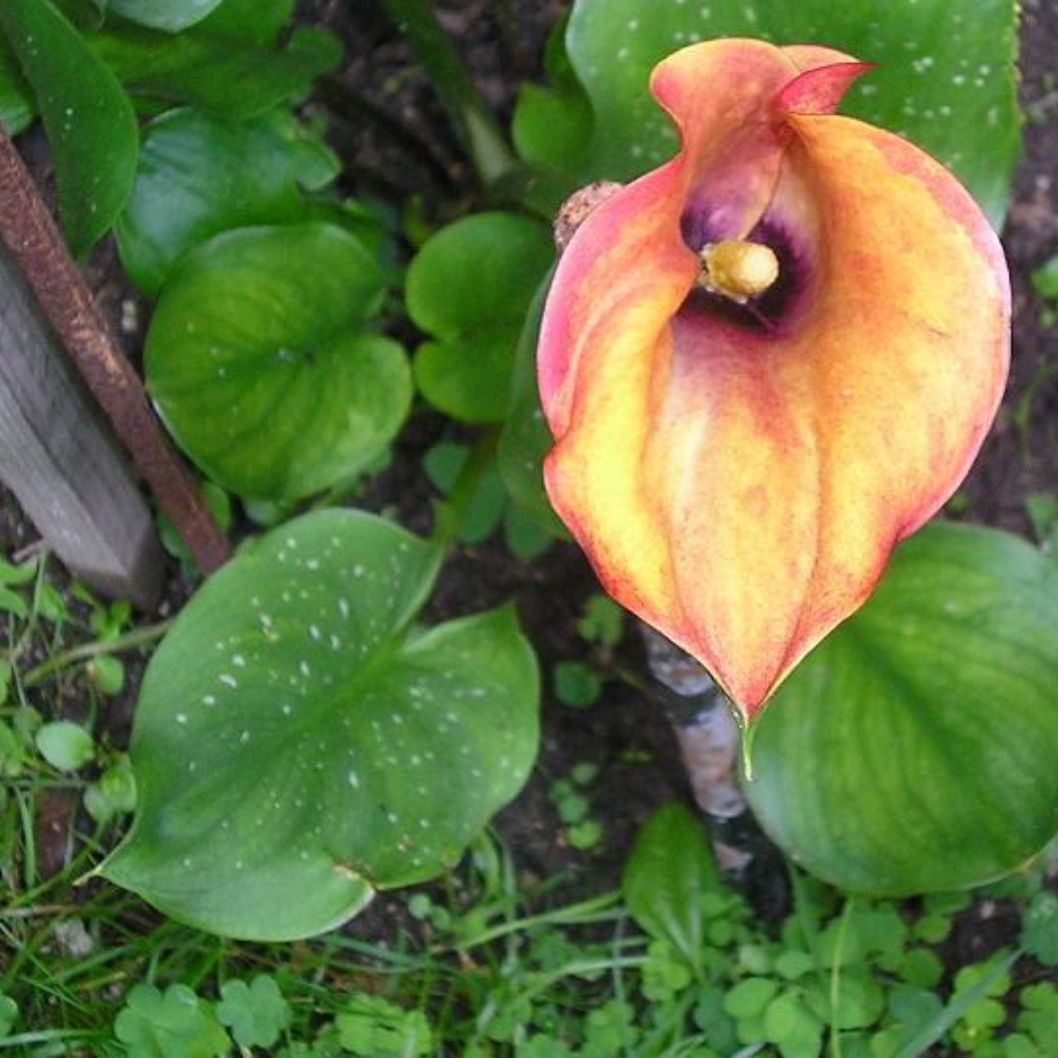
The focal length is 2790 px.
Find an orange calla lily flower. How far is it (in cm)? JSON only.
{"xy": [767, 360], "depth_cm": 47.7}
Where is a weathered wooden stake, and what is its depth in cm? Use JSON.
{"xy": [8, 380], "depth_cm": 53.8}
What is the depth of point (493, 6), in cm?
66.4
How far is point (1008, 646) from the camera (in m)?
0.568
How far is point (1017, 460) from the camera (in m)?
0.637
